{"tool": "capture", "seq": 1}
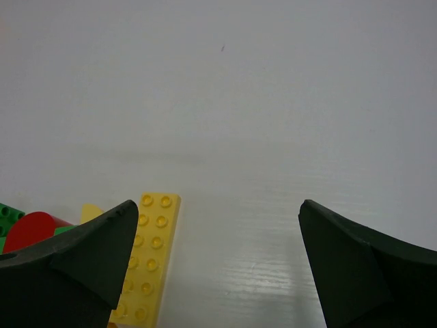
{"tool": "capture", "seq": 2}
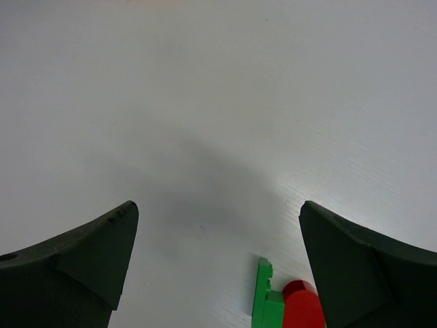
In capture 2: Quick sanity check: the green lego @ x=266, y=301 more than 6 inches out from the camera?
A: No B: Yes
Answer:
B
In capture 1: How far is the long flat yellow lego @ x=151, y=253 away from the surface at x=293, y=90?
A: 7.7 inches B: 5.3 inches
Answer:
A
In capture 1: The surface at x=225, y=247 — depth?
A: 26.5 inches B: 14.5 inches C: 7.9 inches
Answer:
C
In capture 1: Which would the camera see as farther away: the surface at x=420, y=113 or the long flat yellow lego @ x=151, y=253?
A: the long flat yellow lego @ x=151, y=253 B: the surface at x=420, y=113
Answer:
B
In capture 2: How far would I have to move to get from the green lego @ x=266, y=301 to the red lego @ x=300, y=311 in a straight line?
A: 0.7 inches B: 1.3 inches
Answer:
B
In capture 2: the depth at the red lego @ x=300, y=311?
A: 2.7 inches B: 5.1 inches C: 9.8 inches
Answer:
C
